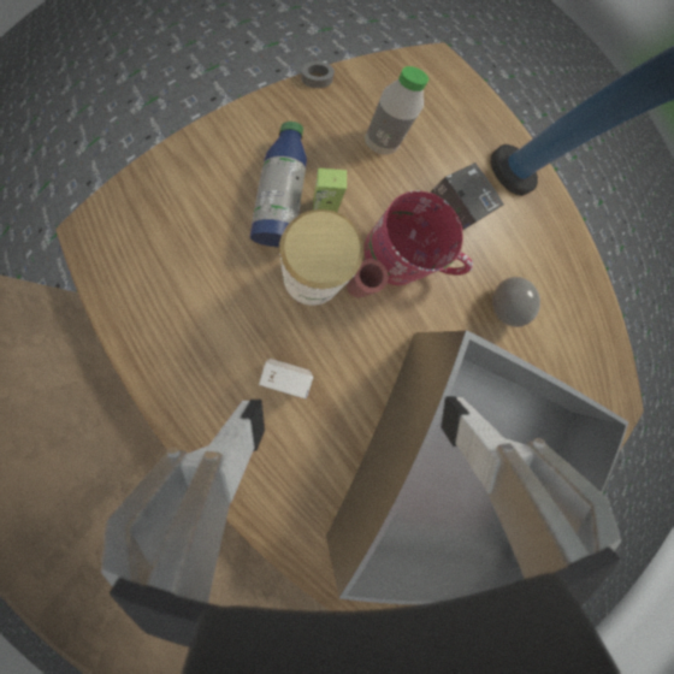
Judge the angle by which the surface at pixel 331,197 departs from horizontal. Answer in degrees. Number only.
90
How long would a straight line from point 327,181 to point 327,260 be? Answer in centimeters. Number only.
10.8
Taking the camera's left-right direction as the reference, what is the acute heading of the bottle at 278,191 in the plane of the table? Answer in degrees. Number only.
85
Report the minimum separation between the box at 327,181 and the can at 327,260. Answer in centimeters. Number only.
4.5
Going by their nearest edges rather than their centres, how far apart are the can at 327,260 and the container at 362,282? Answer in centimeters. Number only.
0.5
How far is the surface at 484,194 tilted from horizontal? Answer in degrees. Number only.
0
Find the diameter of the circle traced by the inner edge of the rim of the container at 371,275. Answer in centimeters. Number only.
2.5
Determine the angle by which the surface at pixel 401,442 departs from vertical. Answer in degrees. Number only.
0
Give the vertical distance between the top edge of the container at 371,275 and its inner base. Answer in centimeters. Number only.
5.4
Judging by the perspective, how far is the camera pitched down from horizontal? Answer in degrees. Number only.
82
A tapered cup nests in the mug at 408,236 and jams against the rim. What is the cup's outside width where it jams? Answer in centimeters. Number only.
8.2
